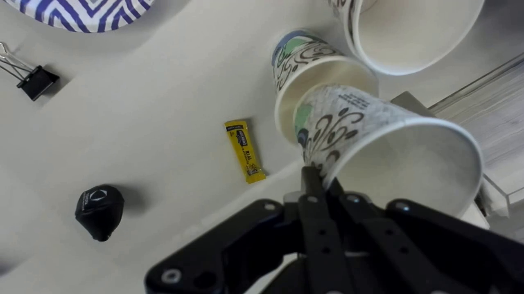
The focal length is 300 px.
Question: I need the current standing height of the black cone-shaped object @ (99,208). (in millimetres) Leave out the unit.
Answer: 56

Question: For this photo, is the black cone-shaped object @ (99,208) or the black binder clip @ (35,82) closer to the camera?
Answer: black binder clip

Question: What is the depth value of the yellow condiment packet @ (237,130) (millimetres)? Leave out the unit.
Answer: 378

